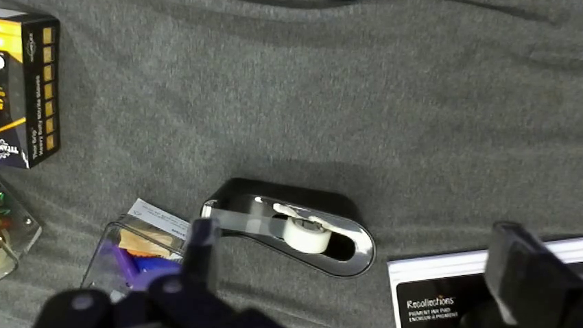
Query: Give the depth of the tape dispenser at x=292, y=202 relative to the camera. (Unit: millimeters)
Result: 464mm
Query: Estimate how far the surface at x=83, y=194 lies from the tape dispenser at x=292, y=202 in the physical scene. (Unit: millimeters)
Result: 230mm
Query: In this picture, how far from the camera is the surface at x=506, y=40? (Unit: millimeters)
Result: 447mm
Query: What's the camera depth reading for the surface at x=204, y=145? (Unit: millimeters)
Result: 498mm
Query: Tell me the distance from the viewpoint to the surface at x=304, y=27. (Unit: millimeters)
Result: 453mm
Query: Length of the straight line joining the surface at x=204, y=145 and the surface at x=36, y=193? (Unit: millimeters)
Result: 195mm
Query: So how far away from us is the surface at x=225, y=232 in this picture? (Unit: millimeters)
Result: 466mm
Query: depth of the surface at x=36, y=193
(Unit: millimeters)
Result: 526mm
